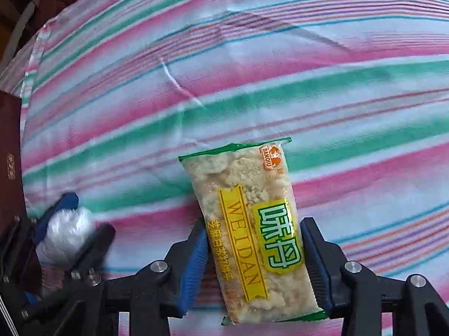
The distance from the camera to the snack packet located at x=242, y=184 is 11.2 cm.
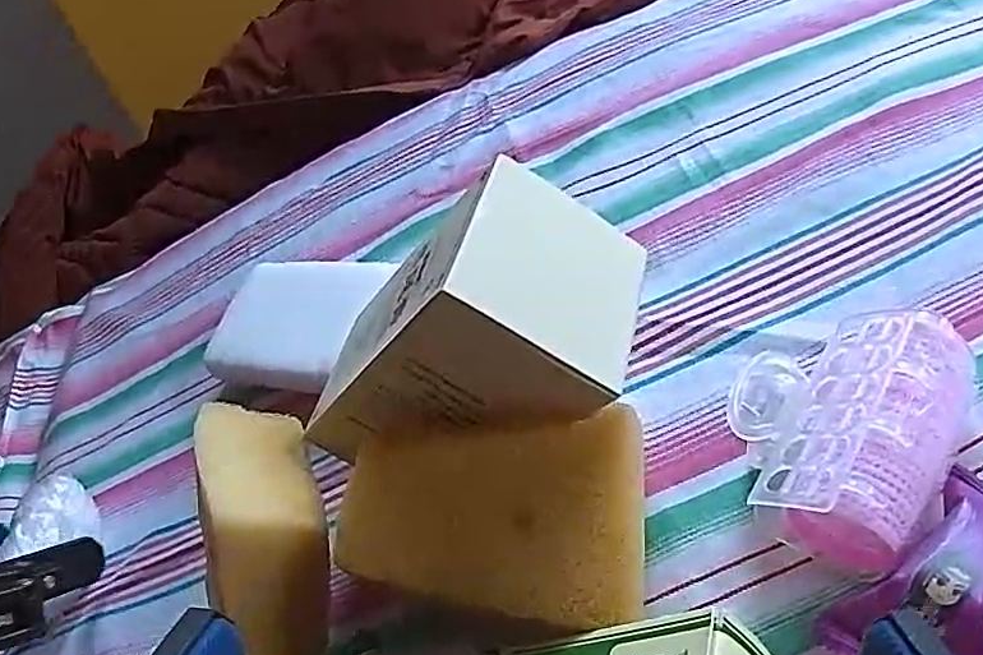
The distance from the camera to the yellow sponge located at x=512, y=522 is 18.6 cm.
